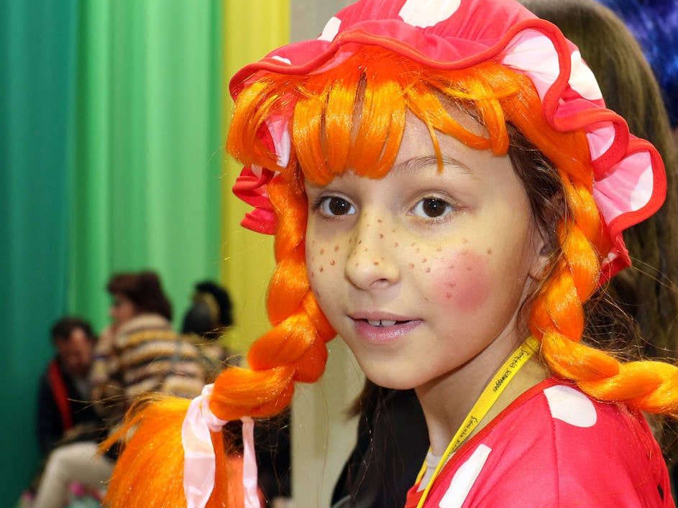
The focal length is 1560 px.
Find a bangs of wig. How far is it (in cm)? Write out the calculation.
Pixel: (379, 115)
Opposite edges: (234, 115), (581, 133)
Size in pixels = √((581 - 234)² + (133 - 115)²) = 347 px
True size ≈ 19.0 cm
Depth = focal length × true size / size in pixels = 1560 × 19.0 / 347 = 85.4 cm
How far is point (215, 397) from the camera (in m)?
0.95
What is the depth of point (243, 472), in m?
0.98
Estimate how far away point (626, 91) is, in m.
1.07
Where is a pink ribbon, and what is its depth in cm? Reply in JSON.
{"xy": [201, 495], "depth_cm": 93.9}
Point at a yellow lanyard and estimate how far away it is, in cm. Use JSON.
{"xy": [454, 445], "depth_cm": 88.0}
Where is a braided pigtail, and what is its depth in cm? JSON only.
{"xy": [232, 397], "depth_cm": 94.8}
